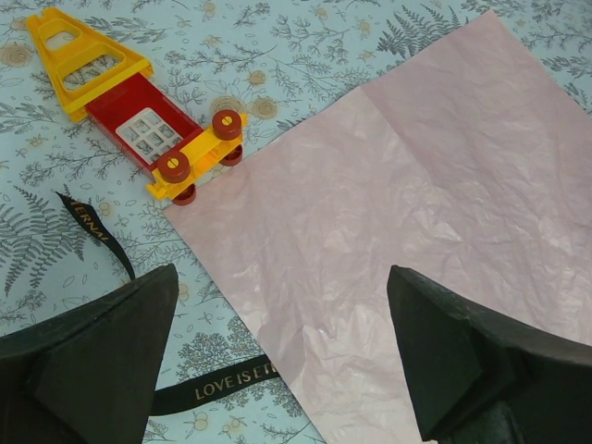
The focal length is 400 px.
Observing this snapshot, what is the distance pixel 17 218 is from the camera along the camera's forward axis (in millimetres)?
357

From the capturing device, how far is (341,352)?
38.5 cm

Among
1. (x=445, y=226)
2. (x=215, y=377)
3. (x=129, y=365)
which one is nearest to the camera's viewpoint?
(x=129, y=365)

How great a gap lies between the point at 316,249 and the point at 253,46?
249mm

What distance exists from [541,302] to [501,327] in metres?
0.435

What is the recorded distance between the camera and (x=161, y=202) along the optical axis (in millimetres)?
390

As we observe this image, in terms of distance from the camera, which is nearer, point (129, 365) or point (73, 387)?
point (73, 387)

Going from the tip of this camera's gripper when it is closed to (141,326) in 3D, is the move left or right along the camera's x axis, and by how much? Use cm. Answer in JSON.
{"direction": "left", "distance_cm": 3.9}

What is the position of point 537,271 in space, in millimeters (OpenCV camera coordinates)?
(277, 57, 457)

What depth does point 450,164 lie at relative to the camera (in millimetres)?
474

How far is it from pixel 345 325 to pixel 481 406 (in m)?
0.321

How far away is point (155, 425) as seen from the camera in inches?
13.22

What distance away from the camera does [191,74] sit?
43.7cm

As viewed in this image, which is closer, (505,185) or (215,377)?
(215,377)

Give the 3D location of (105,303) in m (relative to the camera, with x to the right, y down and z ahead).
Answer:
(-0.049, 0.021, 0.101)

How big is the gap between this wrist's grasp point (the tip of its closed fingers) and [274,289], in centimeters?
24.4

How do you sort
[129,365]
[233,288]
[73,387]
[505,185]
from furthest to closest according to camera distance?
[505,185]
[233,288]
[129,365]
[73,387]

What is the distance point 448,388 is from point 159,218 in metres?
0.339

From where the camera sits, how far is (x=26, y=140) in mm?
378

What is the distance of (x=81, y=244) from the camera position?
0.363 m

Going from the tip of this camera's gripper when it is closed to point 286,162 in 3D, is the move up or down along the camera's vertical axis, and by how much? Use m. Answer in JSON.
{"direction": "up", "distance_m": 0.084}

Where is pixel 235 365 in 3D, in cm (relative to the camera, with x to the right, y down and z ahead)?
(-5.6, 13.2, 36.2)

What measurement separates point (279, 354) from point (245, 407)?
55 millimetres

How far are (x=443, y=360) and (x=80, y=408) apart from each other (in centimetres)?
8.2

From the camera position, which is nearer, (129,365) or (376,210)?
(129,365)

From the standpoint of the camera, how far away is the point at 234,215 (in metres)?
0.401

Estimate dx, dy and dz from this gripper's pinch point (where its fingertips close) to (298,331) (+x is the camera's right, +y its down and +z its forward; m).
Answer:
(0.007, 0.085, 0.232)
